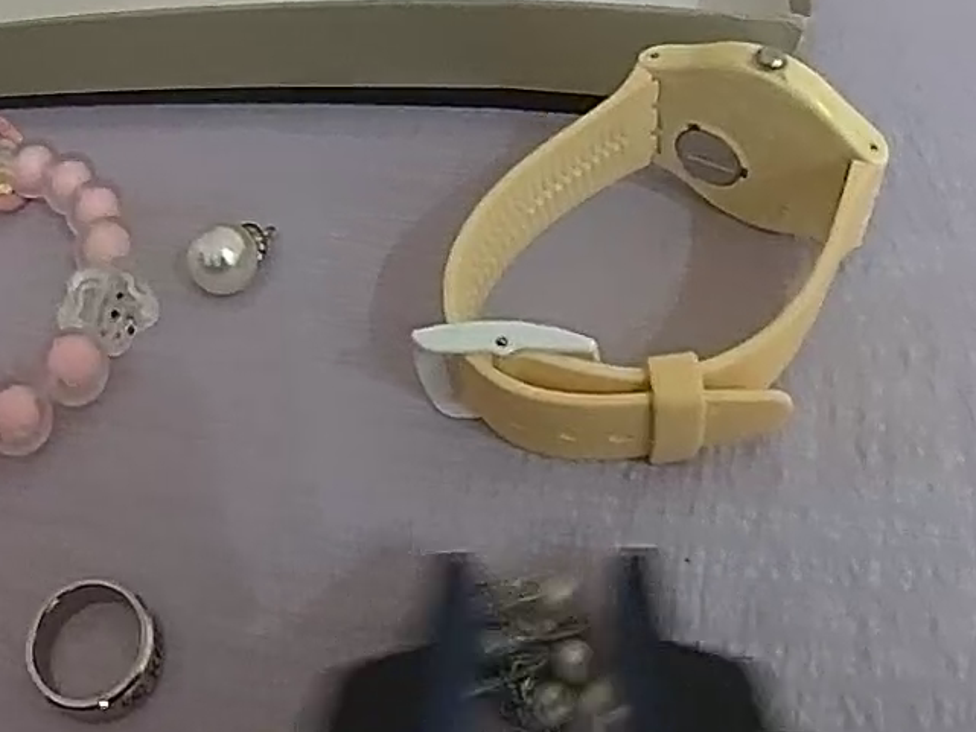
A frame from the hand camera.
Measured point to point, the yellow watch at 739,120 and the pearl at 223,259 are 95 millimeters apart.
